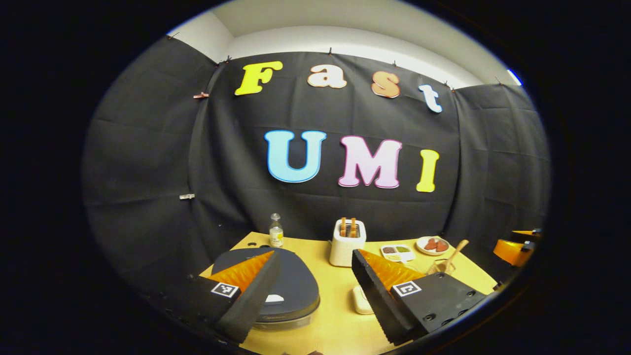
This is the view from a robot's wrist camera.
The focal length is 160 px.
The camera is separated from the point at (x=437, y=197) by 81.0 cm.
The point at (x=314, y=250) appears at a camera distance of 68.9 cm.
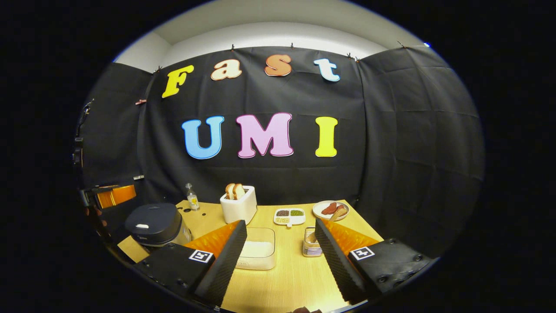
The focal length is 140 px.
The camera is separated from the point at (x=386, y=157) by 80.2 cm.
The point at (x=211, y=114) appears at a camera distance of 80.5 cm.
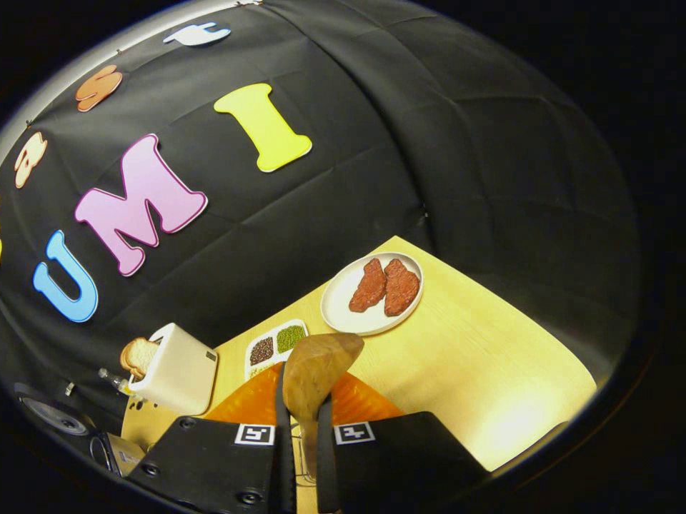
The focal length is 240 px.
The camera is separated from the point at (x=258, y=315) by 63.4 cm.
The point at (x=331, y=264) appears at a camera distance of 68.7 cm.
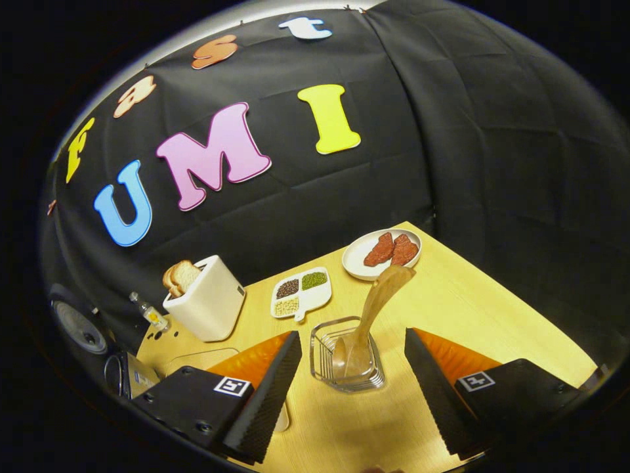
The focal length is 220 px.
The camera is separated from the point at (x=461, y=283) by 31.5 cm.
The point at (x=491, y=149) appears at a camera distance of 48.1 cm.
